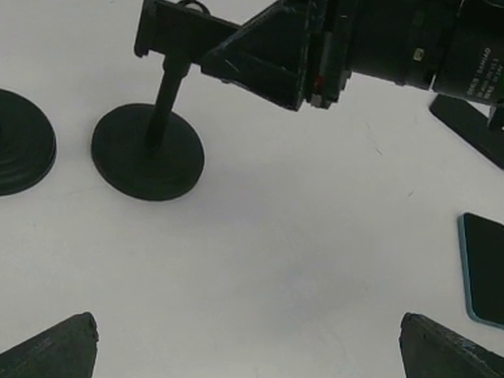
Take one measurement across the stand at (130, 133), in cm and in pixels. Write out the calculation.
Actual size ≈ 10.1 cm
Edge pixels: (92, 139), (190, 125)
Size in the image = sqrt((190 - 92)^2 + (139 - 125)^2) = 99 px
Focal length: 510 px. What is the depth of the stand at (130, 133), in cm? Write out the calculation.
Depth = focal length * actual size / size in the image = 510 * 10.1 / 99 = 52.0 cm
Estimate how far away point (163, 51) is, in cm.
35.3
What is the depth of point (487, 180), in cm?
69.3
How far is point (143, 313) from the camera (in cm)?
44.2
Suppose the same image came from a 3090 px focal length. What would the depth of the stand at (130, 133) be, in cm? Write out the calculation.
Depth = focal length * actual size / size in the image = 3090 * 10.1 / 99 = 315.2 cm
